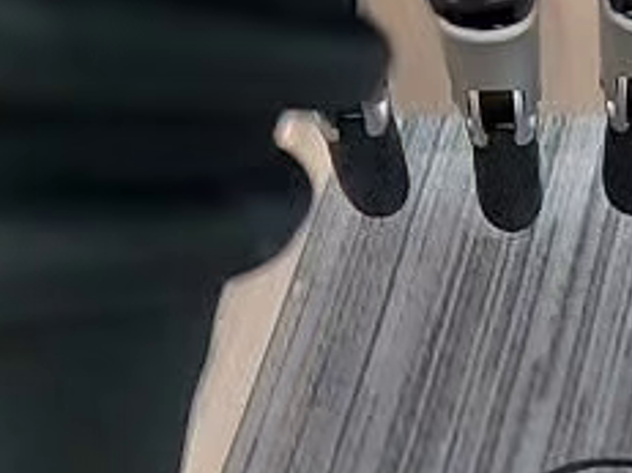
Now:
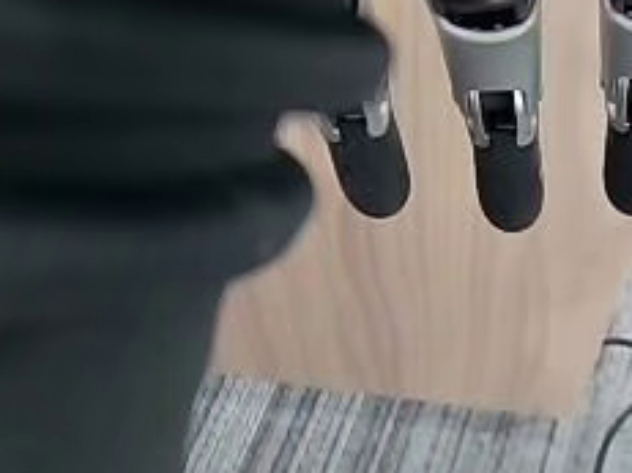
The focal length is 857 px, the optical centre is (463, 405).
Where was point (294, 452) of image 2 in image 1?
hidden
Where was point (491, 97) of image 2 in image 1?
on the gripper
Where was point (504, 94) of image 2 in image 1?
on the gripper
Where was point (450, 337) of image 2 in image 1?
out of view
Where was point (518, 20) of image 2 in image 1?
on the gripper
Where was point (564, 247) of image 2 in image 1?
out of view
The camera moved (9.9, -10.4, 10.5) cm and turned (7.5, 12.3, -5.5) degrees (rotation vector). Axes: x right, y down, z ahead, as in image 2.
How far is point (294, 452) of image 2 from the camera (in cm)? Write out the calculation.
Same point in image 1: hidden, so can't triangulate
Depth by eye ≈ 59.6 cm
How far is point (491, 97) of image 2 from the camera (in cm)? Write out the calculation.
Same point in image 1: it moves with the camera, so can't triangulate
Depth by eye ≈ 13.7 cm
